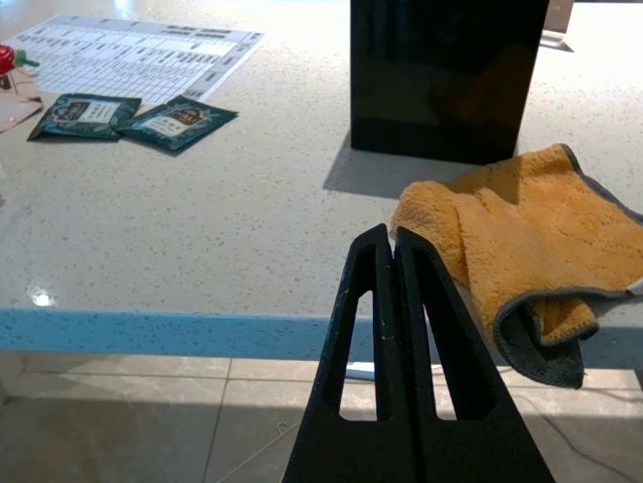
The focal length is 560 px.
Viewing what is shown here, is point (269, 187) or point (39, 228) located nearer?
point (39, 228)

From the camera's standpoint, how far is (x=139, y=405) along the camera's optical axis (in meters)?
1.360

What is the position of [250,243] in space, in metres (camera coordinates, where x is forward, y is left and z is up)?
(0.383, 0.047, -0.001)

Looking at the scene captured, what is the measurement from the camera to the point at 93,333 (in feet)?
1.120

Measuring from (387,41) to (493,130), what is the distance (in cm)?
10.6

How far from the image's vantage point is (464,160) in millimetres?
463

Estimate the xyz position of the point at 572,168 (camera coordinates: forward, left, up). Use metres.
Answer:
(0.429, -0.194, 0.057)

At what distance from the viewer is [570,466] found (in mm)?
1150

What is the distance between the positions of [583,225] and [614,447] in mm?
1020

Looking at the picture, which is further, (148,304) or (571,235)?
(571,235)

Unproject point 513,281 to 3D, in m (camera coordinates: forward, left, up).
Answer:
(0.304, -0.105, -0.022)

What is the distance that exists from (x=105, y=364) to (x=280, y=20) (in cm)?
106.0

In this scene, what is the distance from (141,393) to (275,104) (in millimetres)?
1059

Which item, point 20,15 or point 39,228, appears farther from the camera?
point 20,15

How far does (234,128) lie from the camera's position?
0.514 m

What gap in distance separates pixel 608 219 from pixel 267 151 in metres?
0.272

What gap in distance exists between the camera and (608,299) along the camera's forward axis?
32.9cm

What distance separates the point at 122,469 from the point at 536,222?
116.1 centimetres

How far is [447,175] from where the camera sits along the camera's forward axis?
0.453 m

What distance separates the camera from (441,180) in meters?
0.447

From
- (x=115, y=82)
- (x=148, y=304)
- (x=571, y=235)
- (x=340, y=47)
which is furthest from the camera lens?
(x=340, y=47)

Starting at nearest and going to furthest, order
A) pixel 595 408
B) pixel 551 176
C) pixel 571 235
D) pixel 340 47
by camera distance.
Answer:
pixel 571 235 < pixel 551 176 < pixel 340 47 < pixel 595 408

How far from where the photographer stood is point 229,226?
1.305 feet
